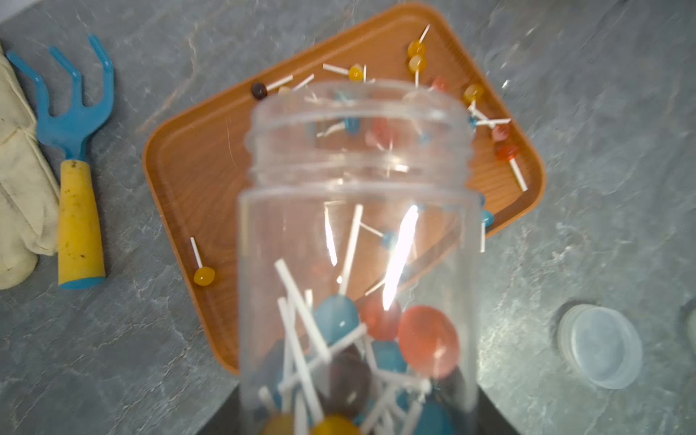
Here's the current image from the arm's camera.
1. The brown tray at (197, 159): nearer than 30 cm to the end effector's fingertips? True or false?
true
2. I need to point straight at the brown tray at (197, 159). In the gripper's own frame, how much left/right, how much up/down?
left 14.0 cm; up 3.0 cm
